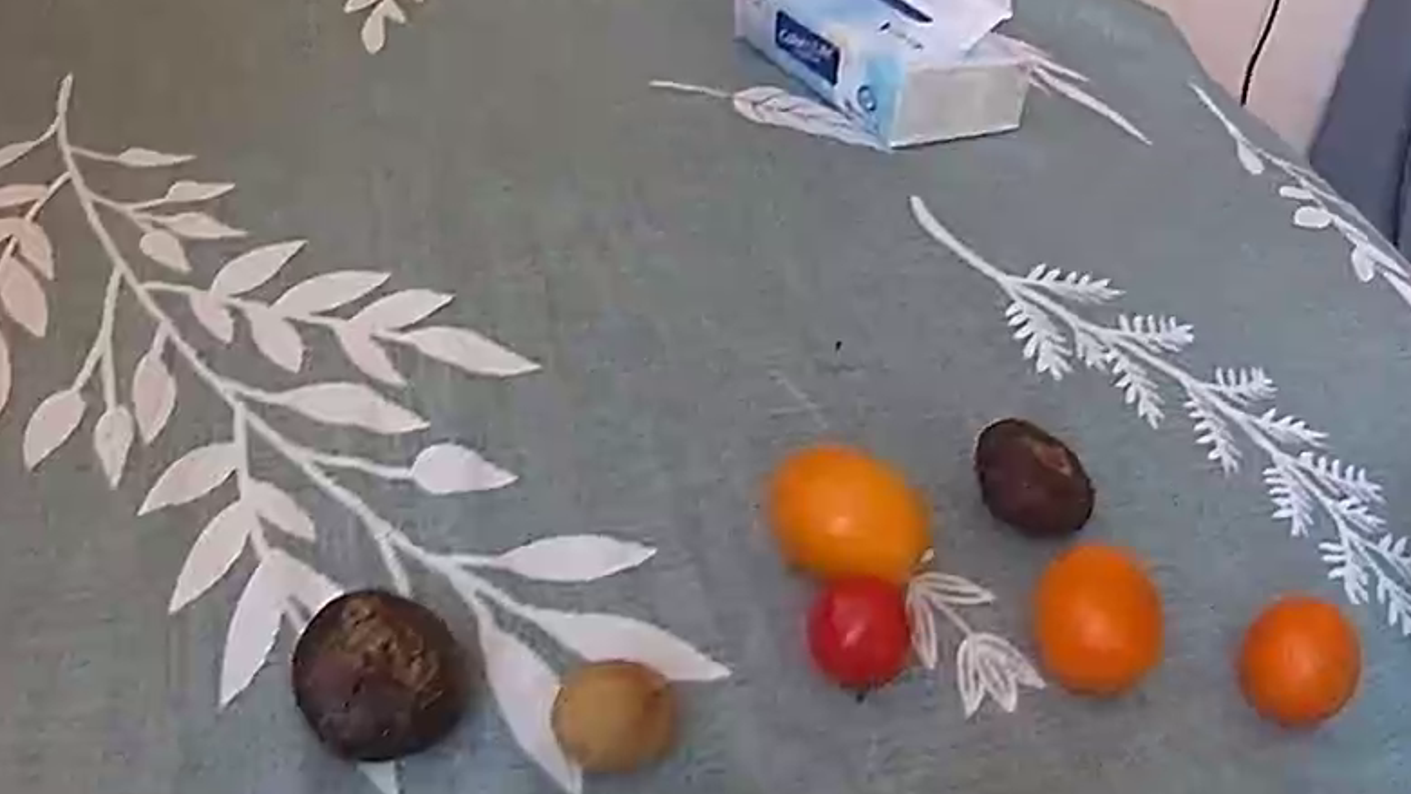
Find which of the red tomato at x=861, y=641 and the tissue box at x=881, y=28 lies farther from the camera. The tissue box
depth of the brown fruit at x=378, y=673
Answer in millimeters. 247 millimeters
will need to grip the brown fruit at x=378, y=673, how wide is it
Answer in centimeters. 4.0 centimeters
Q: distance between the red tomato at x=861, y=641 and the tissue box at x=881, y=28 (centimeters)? 32.3 centimeters
